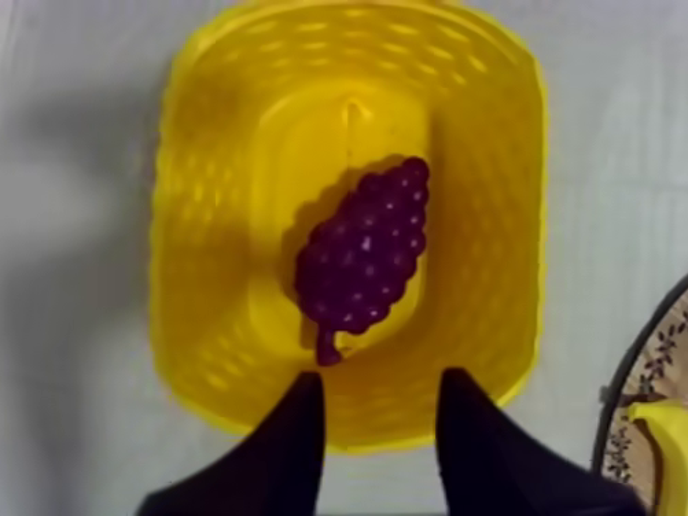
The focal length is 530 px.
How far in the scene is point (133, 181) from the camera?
366 mm

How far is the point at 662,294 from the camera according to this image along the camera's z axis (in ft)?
1.170

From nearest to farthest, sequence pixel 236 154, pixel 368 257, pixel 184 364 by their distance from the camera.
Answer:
1. pixel 184 364
2. pixel 368 257
3. pixel 236 154

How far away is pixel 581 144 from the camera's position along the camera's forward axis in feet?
1.171

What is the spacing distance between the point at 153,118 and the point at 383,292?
0.697 feet

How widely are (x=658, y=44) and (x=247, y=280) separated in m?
0.372

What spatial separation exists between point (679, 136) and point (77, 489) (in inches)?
22.33

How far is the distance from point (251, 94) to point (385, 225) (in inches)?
4.88

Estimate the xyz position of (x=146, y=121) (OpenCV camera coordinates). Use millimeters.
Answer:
(-147, -101, 365)

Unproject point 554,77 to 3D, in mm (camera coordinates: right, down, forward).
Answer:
(155, -135, 356)

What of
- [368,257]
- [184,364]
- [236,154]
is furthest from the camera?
[236,154]

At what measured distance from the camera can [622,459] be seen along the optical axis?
13.71 inches

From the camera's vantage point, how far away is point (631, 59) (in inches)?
13.91

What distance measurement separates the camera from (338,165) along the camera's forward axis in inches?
14.20

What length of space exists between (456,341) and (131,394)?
240 millimetres

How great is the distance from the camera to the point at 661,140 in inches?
13.96

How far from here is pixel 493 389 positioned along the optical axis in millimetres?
258

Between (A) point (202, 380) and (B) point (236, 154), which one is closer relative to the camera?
(A) point (202, 380)

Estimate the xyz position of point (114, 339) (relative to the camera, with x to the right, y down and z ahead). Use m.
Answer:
(-0.172, 0.060, 0.368)

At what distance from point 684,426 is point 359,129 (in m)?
0.324

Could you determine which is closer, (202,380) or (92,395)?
(202,380)

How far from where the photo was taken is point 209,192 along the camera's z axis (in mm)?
309

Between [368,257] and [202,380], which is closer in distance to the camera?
[202,380]
